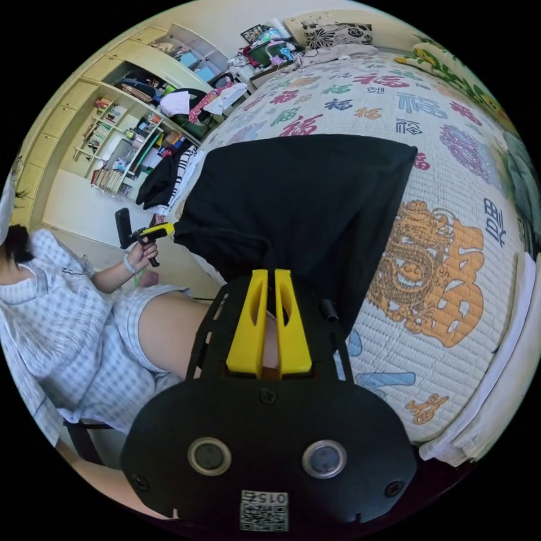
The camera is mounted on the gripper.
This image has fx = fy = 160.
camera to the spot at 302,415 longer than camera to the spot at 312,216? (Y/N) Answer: N
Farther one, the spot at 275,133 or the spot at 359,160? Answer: spot at 275,133
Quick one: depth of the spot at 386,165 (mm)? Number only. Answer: 170
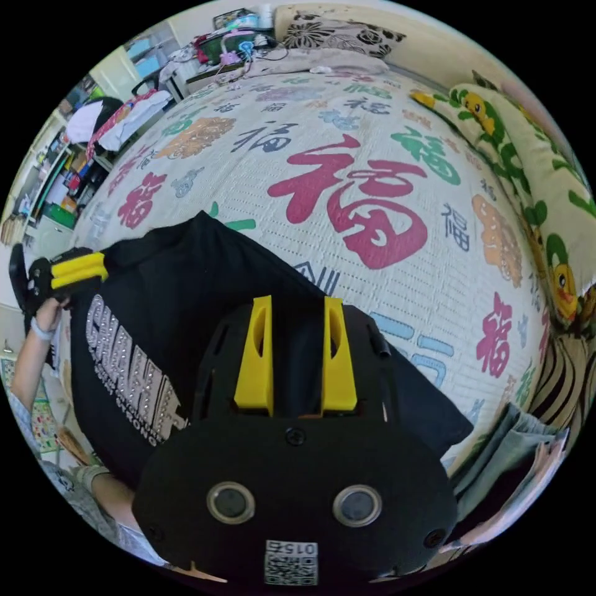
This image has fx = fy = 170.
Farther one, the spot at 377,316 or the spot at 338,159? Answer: spot at 338,159
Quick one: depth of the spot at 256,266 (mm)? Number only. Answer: 180
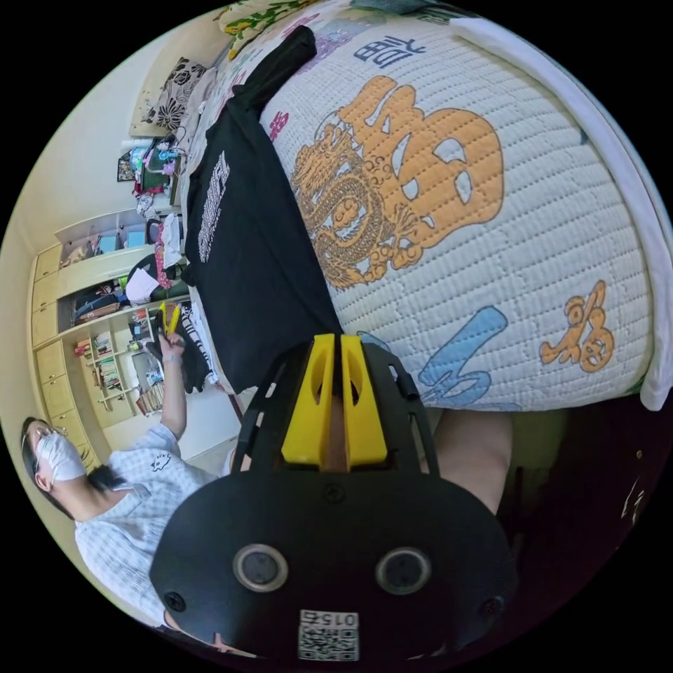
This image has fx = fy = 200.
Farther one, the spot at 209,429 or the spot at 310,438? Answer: spot at 209,429
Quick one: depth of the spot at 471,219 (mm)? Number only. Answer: 83
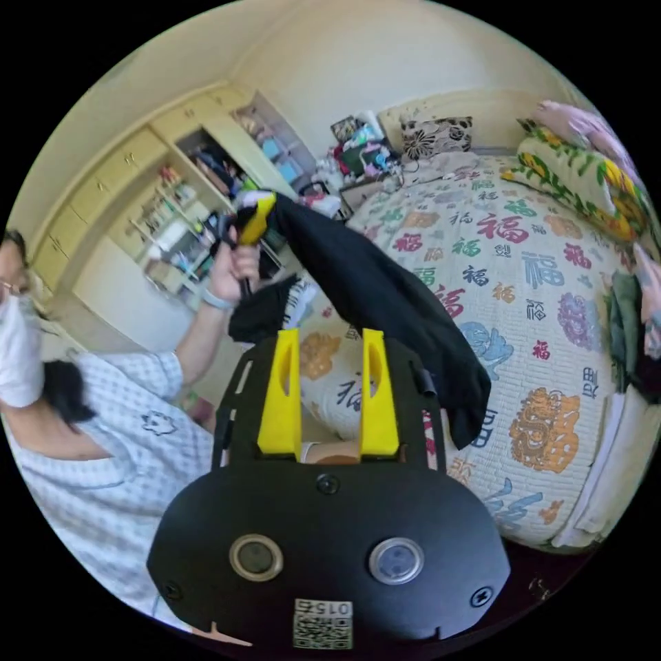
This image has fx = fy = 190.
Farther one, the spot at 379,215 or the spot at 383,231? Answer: spot at 379,215
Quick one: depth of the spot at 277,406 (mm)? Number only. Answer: 72
